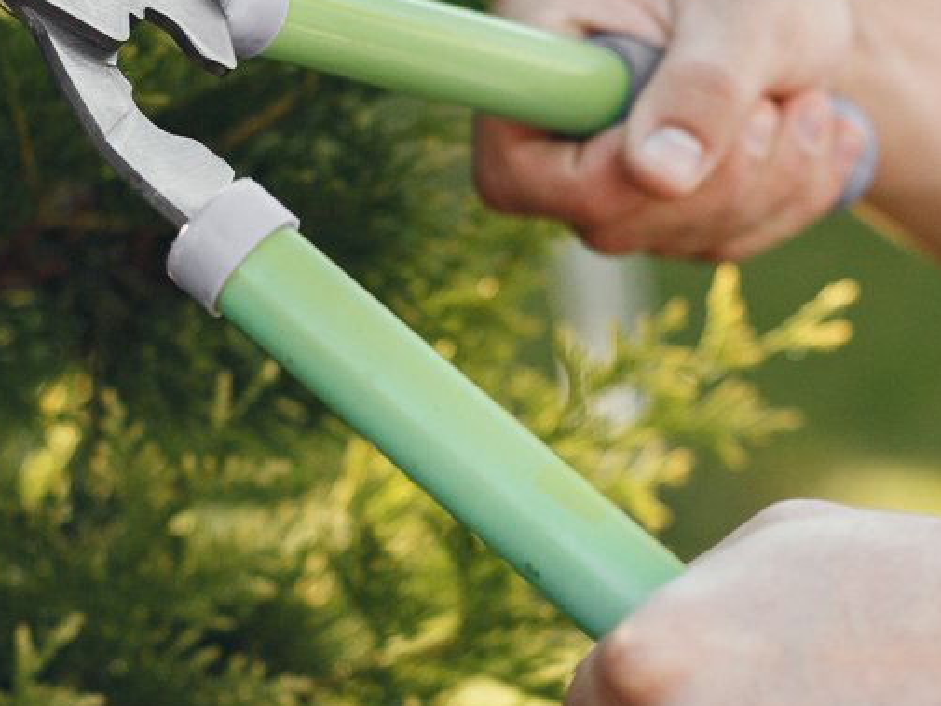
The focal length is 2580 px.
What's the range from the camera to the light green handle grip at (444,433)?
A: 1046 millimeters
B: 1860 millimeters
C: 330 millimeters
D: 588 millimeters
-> D: 588 millimeters
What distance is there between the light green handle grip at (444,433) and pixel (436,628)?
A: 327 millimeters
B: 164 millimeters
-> B: 164 millimeters
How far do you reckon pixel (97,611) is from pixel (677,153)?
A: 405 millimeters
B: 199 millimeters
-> B: 199 millimeters
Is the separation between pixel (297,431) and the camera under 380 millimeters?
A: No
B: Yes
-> A: No
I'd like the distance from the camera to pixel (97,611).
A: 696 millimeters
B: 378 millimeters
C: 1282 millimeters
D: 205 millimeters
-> A: 696 millimeters
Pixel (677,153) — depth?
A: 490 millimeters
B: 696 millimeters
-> B: 696 millimeters
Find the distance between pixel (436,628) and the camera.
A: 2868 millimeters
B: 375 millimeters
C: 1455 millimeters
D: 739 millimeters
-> D: 739 millimeters
